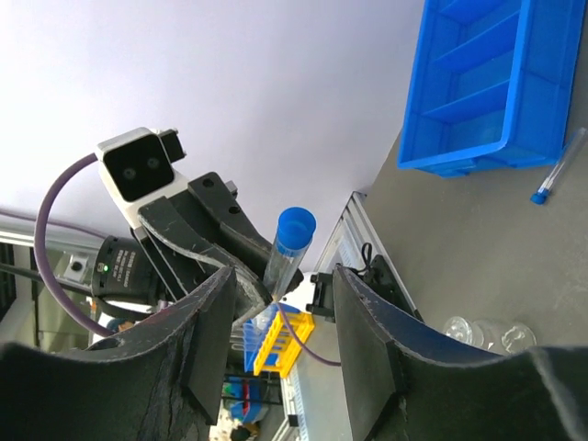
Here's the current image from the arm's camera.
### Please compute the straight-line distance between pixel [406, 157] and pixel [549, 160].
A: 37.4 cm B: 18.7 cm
B

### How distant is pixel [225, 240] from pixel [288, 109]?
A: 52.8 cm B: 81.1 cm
A

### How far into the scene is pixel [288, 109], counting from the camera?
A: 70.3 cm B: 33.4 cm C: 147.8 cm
A

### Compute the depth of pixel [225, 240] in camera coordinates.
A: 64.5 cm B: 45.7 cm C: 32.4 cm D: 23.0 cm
D

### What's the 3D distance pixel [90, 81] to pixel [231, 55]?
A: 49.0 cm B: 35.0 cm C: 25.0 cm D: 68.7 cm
C

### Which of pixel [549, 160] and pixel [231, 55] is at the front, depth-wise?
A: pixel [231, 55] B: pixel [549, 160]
B

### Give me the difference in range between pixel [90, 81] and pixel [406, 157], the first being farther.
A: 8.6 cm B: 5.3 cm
A

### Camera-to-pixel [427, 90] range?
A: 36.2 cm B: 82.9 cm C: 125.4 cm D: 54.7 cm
D

